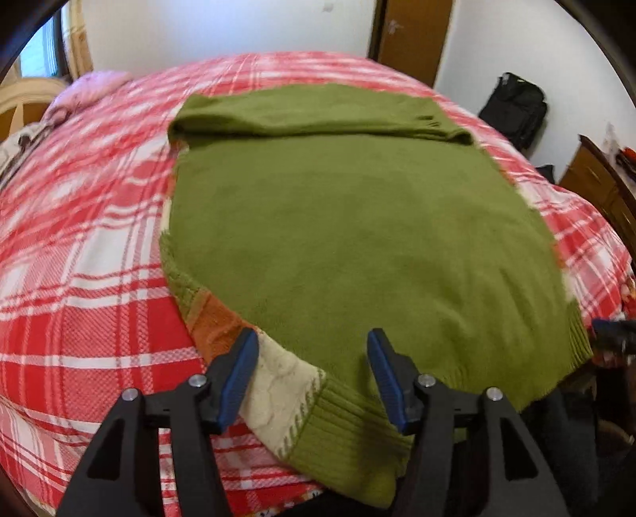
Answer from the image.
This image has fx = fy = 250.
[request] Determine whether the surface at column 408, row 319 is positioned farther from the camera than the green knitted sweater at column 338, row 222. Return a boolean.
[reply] False
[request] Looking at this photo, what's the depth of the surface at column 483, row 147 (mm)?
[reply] Approx. 278 mm.
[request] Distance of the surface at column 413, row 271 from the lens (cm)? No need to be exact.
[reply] Approx. 15 cm.
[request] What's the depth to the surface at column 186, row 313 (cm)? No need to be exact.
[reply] Approx. 12 cm.
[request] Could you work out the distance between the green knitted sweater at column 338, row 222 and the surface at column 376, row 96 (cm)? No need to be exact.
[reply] Approx. 35 cm.
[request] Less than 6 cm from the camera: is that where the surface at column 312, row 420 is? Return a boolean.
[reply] False
